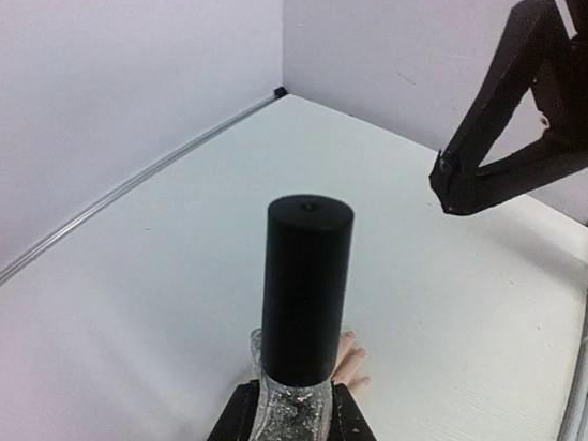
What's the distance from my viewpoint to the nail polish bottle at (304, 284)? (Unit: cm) 6.2 cm.
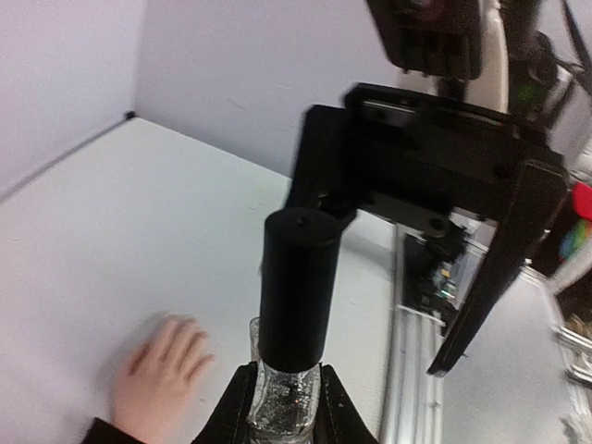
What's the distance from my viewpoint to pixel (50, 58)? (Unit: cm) 40.9 cm.
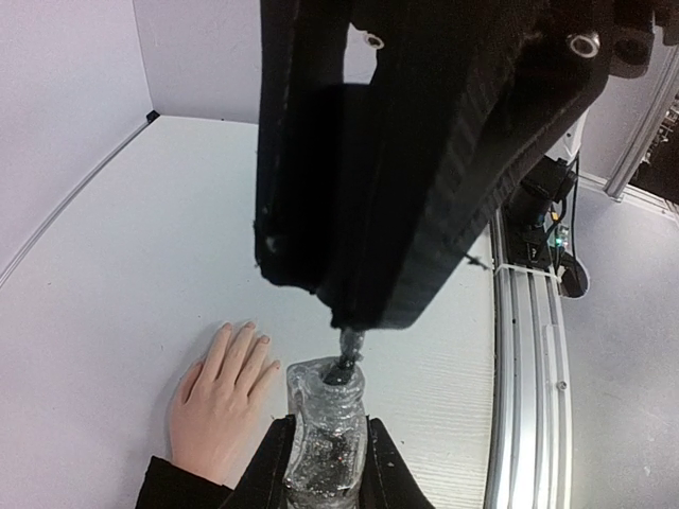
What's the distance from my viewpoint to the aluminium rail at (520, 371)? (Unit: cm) 35.4 cm.
